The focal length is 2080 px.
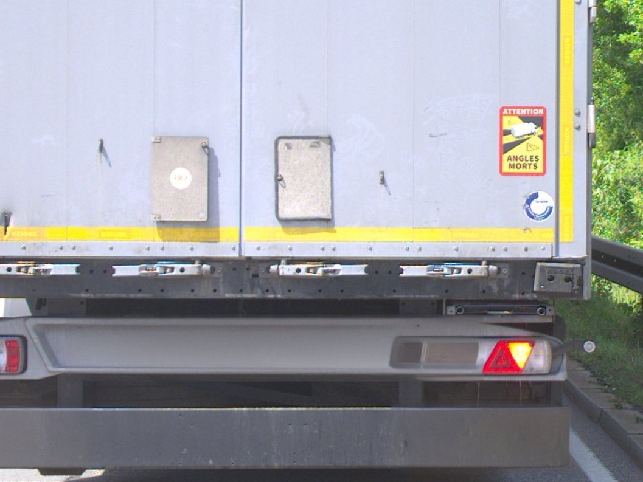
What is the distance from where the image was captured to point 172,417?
28.3 ft

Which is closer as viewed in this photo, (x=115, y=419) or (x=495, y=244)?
(x=495, y=244)

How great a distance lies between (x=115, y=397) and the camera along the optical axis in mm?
8441

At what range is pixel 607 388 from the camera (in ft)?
41.1

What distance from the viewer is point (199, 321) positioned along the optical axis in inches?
442

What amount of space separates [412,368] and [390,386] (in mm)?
501

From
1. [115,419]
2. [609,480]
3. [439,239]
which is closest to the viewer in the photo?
[439,239]

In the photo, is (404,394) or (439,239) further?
(404,394)

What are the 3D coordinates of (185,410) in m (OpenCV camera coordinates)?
(-0.56, 0.69, 8.61)

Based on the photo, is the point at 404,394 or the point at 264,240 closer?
the point at 264,240

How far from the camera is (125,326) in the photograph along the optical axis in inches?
360

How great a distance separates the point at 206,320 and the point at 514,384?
4325mm

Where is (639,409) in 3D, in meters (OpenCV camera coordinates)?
(1.76, 0.93, 11.51)

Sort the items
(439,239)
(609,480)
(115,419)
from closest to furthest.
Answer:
1. (439,239)
2. (115,419)
3. (609,480)

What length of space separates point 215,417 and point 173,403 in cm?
20

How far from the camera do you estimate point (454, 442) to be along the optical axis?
7609 millimetres

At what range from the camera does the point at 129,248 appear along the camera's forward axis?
7.48 m

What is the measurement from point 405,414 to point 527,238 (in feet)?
3.56

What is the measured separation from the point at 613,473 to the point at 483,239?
109 inches

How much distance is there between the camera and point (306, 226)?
774 centimetres

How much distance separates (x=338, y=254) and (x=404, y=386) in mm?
1119

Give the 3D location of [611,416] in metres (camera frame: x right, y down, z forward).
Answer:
(1.63, 0.98, 11.67)

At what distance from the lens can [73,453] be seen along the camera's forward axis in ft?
25.1
